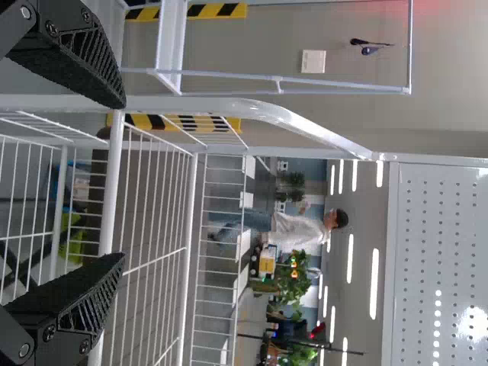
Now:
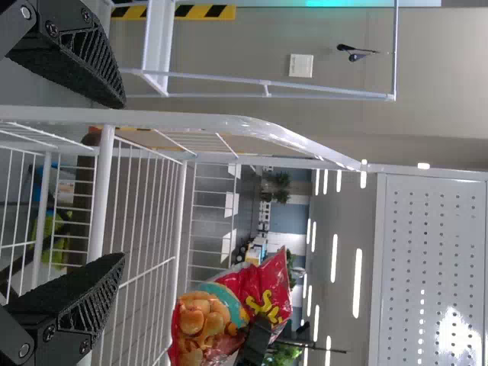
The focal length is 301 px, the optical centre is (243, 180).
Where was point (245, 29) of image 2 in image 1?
[257, 26]
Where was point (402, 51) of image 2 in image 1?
[417, 44]
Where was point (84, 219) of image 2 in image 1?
[99, 210]
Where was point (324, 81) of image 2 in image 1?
[337, 76]
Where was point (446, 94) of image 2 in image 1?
[465, 86]
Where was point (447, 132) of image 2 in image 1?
[466, 125]
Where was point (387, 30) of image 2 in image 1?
[402, 22]
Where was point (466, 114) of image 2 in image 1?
[486, 107]
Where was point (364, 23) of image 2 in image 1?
[377, 16]
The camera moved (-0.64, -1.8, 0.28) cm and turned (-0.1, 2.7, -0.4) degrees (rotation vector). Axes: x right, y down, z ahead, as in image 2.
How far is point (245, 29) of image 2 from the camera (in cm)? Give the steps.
Match in image 1: (257, 26)
Lens distortion: small
With the camera's turn undone = (257, 26) rotated by (0.1, -2.7, 0.4) degrees = (244, 26)
Disparity in y = 26 - 29 = -3 px, too small to triangulate
Depth by eye ~ 163.9 cm
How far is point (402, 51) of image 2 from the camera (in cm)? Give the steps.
Match in image 1: (417, 44)
Lens distortion: small
With the camera's turn undone = (417, 44) rotated by (0.1, -2.7, 0.4) degrees = (400, 48)
Disparity in y = 48 - 51 = -3 px, too small to triangulate
Depth by eye ~ 151.8 cm
